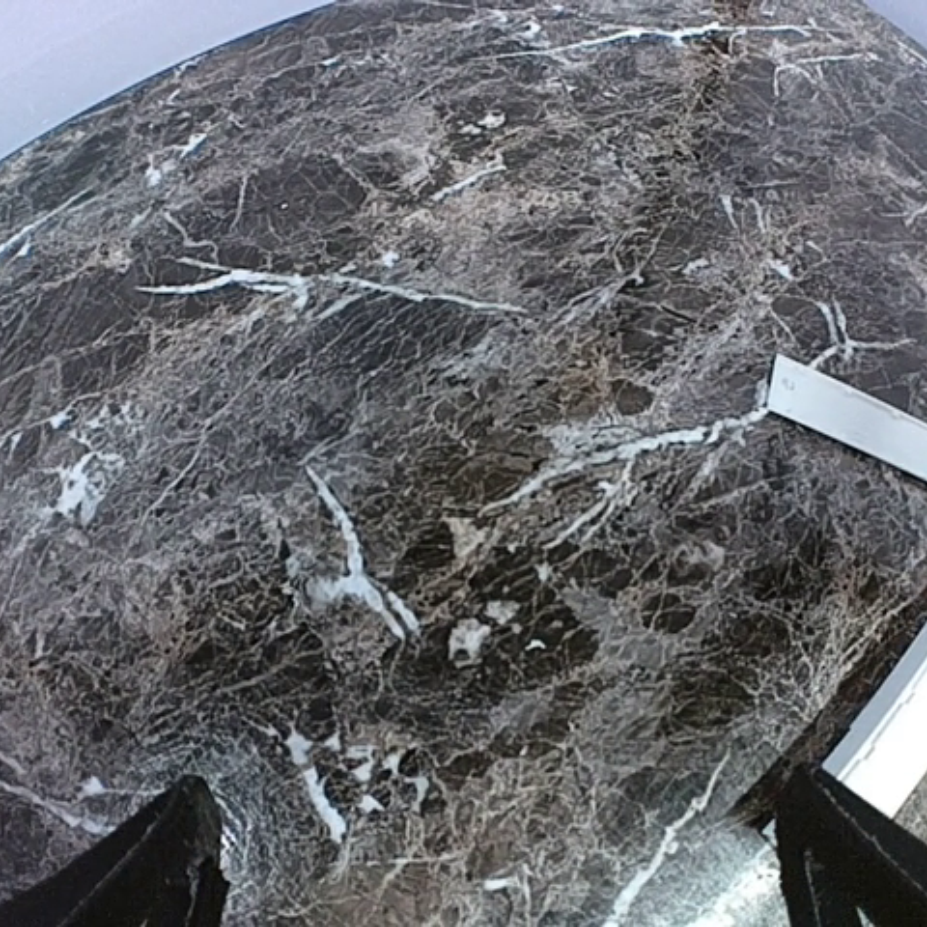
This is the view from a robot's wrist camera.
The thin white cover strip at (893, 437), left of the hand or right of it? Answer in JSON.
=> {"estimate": "right"}
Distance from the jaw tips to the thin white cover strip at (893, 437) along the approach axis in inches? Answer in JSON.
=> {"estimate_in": 6.9}
